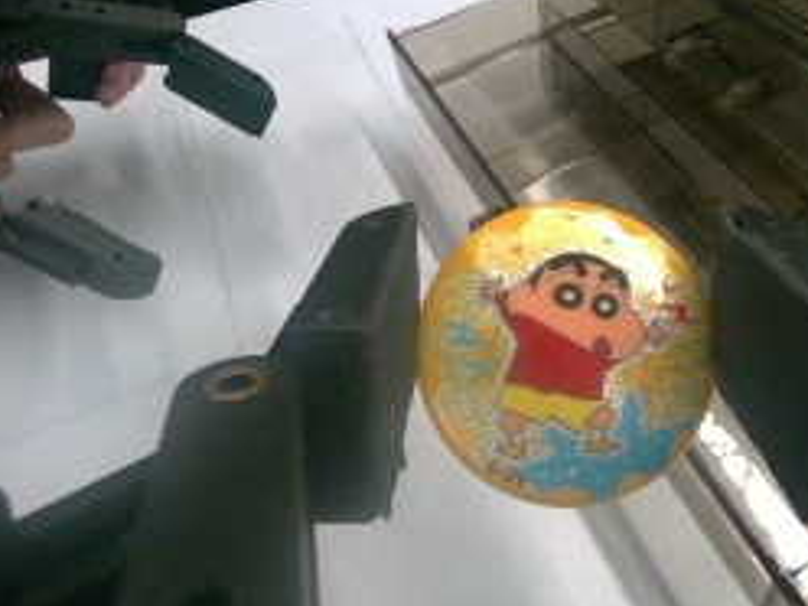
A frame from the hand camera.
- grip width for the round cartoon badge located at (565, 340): 3.6 cm.
